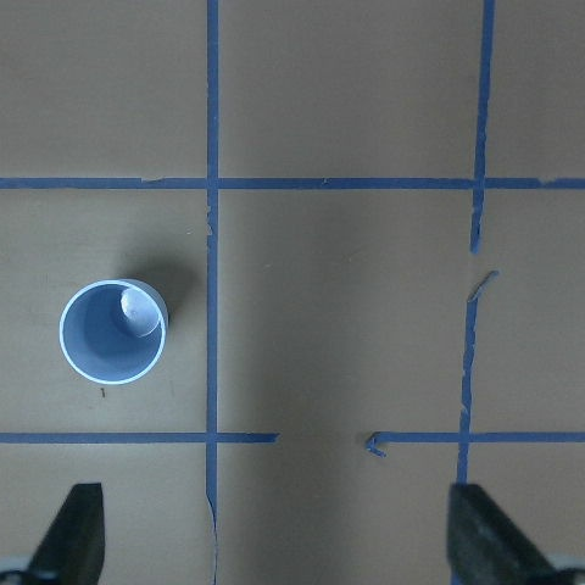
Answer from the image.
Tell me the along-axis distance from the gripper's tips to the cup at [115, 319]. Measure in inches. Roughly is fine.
14 inches
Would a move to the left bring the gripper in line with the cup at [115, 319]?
Yes
